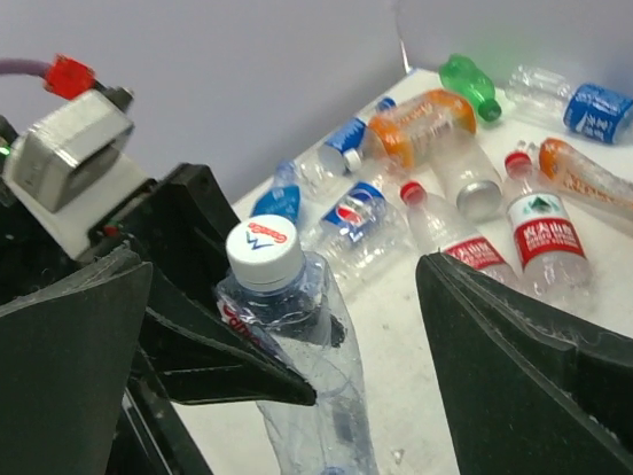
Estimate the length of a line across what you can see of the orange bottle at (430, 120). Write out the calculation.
Actual size: about 13.8 cm
Endpoints: (386, 146), (466, 100)
Size in pixels = sqrt((466 - 386)^2 + (146 - 100)^2) = 92 px
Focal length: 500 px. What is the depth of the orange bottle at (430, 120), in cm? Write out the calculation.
Distance from the camera = focal length * actual size / size in pixels = 500 * 13.8 / 92 = 75.0 cm
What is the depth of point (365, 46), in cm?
92.6
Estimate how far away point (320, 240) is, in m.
0.667
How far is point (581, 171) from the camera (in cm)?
57.9
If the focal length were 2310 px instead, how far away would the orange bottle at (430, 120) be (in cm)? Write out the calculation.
Distance from the camera = focal length * actual size / size in pixels = 2310 * 13.8 / 92 = 346.5 cm
